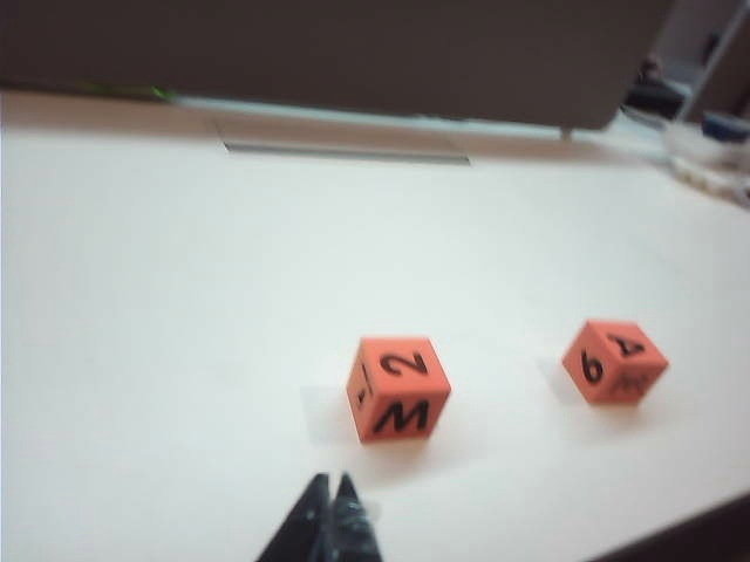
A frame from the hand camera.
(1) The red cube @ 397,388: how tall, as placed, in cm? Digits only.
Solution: 5.2
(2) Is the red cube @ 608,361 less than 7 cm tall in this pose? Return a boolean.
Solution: true
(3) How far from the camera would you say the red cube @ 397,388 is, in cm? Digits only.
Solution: 33.0
